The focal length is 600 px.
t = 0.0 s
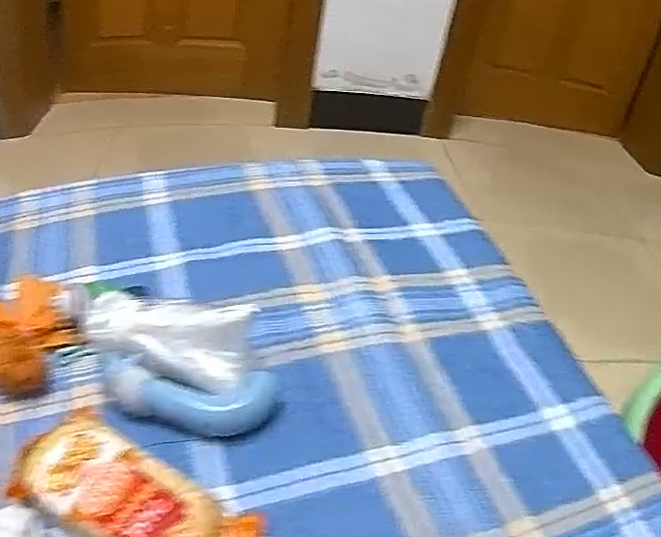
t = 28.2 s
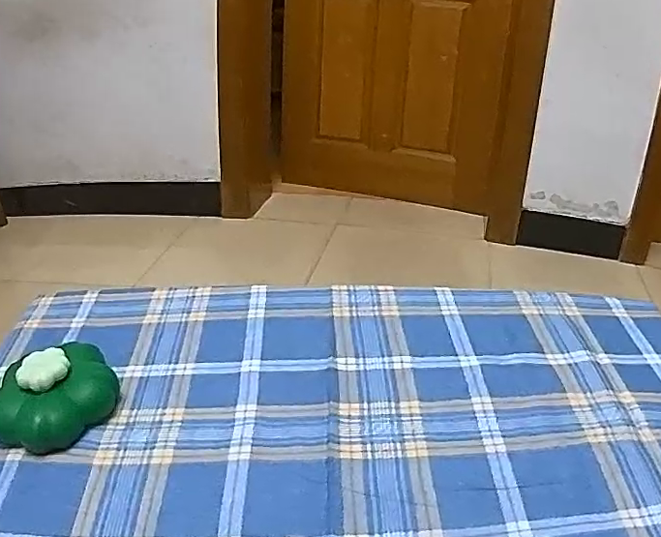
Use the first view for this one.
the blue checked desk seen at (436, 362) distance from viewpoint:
270 mm
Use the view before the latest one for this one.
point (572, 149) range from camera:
1983 mm
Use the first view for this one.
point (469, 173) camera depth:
1694 mm
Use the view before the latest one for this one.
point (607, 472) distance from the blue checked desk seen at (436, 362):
93 mm
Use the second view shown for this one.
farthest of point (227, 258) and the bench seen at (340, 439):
point (227, 258)
